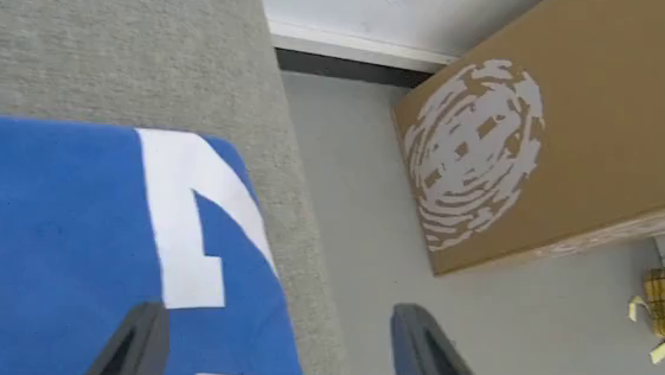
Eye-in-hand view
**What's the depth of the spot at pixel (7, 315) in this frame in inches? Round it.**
approximately 5 inches

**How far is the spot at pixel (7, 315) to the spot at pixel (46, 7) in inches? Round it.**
approximately 4 inches

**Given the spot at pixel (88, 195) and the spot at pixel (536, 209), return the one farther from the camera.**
the spot at pixel (536, 209)

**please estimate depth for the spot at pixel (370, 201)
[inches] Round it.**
approximately 31 inches

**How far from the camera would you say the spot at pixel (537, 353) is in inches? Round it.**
approximately 34 inches

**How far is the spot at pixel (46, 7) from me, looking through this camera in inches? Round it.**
approximately 8 inches

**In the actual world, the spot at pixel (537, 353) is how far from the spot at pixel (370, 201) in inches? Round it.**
approximately 14 inches

